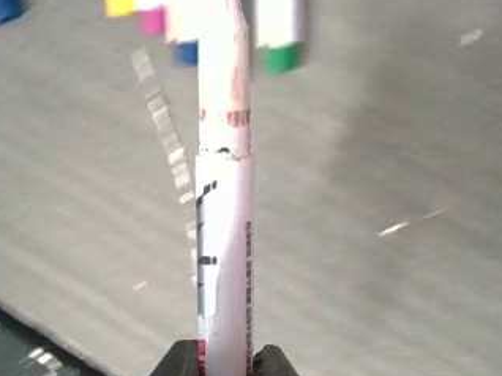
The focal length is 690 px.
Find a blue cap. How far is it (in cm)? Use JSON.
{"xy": [179, 56], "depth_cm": 21.2}
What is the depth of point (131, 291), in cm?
25.9
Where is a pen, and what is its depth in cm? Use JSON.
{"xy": [224, 166], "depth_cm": 11.8}
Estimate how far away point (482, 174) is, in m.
0.190
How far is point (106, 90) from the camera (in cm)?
22.9
